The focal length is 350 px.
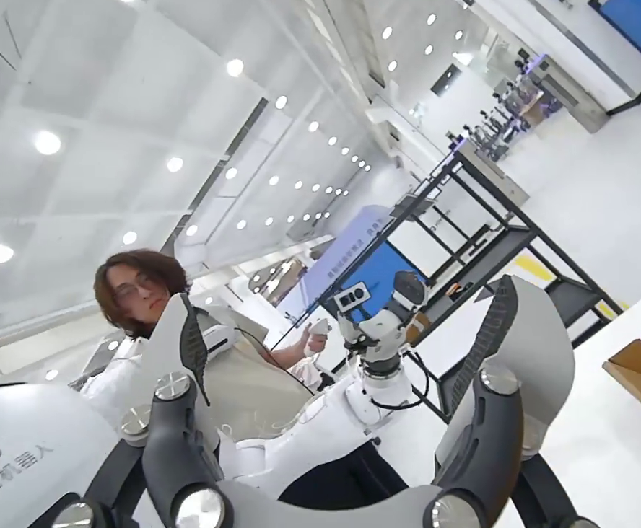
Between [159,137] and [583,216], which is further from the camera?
[159,137]

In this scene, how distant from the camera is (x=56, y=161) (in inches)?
131.27

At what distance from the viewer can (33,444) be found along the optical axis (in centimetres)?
31.3

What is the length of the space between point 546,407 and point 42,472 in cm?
39.9

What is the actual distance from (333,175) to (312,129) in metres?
0.810

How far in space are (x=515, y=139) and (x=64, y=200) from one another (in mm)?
5384

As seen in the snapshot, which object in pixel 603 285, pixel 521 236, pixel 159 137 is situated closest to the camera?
pixel 521 236

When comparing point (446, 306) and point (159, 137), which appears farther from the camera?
point (159, 137)

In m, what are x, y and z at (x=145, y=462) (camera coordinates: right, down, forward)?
(-0.037, 0.042, 0.071)

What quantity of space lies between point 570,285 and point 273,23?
425.4 cm

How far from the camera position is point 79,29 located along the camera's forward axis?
2.798m

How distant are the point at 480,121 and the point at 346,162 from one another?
86.37 inches

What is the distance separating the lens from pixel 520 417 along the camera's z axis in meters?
0.071

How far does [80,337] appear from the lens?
165.79 inches

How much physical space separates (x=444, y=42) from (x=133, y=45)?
4.169m

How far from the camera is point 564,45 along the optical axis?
3.296 metres

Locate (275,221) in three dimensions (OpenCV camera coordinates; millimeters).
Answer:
(-848, -624, 6282)

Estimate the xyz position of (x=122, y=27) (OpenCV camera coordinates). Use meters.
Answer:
(-1.631, -1.919, 3.023)

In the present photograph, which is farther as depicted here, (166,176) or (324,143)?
(324,143)

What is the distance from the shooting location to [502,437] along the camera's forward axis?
2.66 inches

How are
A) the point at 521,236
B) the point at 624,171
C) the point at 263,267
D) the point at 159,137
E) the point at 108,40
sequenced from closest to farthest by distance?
1. the point at 521,236
2. the point at 624,171
3. the point at 108,40
4. the point at 159,137
5. the point at 263,267

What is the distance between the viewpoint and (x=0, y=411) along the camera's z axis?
0.335 meters

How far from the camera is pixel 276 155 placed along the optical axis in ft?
18.909
